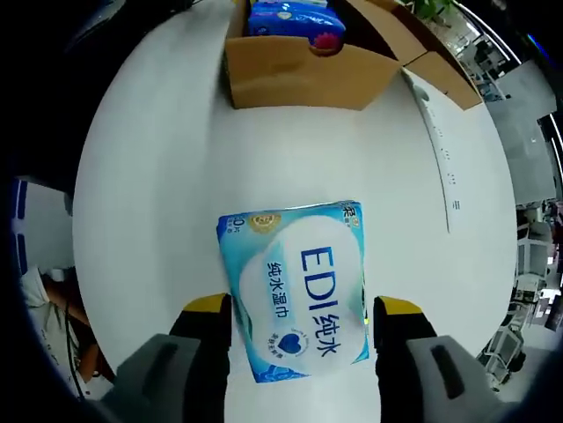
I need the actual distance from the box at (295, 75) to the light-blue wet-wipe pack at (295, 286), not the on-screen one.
Roughly 16.3 cm.

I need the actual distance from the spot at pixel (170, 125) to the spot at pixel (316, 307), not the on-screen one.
Roughly 22.7 cm.

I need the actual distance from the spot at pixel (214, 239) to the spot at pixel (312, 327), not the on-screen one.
Roughly 11.3 cm.

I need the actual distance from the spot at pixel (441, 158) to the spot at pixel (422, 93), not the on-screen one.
Roughly 13.7 cm.

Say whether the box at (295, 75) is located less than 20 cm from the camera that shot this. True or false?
True

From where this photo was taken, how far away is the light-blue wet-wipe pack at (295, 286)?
It's 9.8 cm away.

